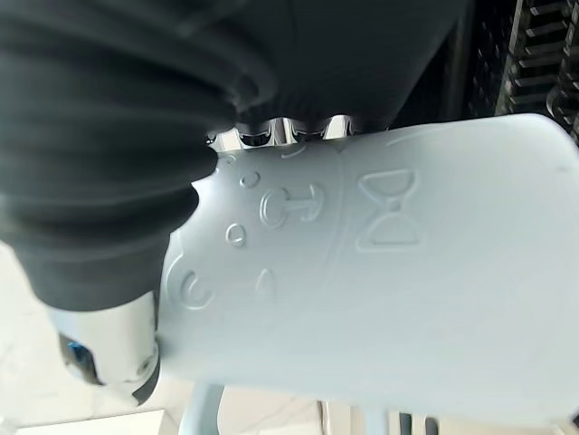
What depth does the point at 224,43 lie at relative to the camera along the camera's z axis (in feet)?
0.163

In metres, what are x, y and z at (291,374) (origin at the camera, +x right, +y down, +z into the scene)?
(0.004, 0.041, 0.082)

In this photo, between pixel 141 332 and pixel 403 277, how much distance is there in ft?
0.223

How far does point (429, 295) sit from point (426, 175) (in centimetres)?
3.0

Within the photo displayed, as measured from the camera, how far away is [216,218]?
0.088 meters

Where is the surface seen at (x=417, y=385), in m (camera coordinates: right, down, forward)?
(0.035, 0.039, 0.072)

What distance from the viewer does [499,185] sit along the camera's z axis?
68 mm

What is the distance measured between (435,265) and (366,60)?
0.162 ft

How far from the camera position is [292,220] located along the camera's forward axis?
0.081m

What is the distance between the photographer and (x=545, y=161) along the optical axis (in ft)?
0.217

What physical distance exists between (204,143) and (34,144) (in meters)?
0.029

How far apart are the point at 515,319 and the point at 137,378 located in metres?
0.096

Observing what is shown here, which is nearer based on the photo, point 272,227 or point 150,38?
point 150,38

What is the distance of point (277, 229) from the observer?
0.268 feet

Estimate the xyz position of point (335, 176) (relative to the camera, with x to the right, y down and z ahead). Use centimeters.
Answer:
(1.7, -1.6, 8.1)

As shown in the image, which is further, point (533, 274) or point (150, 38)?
point (533, 274)

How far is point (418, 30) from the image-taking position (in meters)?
0.055

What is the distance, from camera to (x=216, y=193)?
0.295 feet

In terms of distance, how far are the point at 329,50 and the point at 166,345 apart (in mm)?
90

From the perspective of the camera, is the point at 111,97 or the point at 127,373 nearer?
the point at 111,97

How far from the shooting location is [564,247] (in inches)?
2.45
